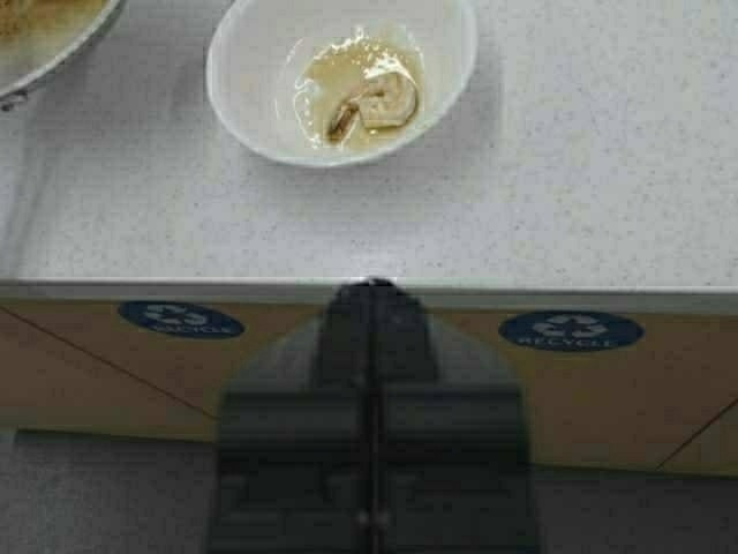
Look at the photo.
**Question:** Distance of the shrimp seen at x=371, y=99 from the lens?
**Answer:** 42.5 centimeters.

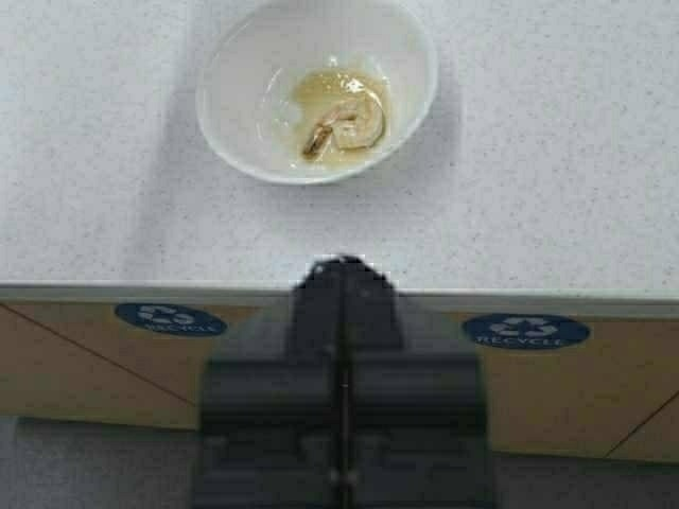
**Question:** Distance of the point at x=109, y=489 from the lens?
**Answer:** 124.4 centimeters.

